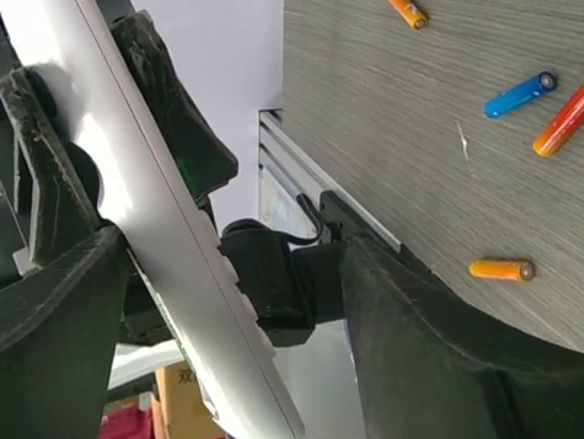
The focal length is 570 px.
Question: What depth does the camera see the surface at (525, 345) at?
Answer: Its depth is about 80mm.

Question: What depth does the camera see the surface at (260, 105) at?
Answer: Its depth is about 698mm.

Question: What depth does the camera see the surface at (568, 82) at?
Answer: Its depth is about 268mm.

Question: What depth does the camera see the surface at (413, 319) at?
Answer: Its depth is about 91mm.

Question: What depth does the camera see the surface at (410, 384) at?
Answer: Its depth is about 89mm.

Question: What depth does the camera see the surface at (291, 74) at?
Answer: Its depth is about 594mm.

